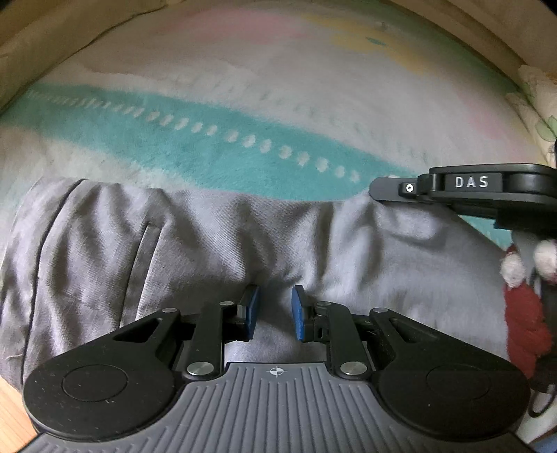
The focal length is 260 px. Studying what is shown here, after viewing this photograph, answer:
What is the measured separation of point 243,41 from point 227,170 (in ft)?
1.08

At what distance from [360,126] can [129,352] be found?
0.35m

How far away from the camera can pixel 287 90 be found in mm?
329

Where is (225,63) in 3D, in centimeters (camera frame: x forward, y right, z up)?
(33.9, -8.6, 27.9)

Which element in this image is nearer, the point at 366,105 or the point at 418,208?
the point at 418,208

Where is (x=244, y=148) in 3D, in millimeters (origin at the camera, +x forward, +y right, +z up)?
(269, -38, 101)

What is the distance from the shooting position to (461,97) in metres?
0.50

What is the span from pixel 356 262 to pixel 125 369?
0.15 m

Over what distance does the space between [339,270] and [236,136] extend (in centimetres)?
19.0

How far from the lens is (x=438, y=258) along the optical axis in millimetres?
190

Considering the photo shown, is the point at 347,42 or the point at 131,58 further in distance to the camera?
the point at 347,42

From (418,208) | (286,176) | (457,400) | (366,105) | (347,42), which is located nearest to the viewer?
(457,400)

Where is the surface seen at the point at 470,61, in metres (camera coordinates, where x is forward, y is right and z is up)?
(0.782, 0.884, 0.850)

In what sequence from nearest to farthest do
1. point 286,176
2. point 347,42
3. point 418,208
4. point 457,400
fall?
point 457,400, point 418,208, point 286,176, point 347,42

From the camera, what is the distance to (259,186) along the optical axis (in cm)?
25.1

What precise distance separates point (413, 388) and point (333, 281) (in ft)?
0.39

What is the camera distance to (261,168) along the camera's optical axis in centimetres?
26.1

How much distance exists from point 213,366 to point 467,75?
1.11m

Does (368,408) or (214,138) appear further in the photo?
(214,138)

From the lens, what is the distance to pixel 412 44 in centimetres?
62.2

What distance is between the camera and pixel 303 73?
35.9 centimetres

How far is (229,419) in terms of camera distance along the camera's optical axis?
4.7cm

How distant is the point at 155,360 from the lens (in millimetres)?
63
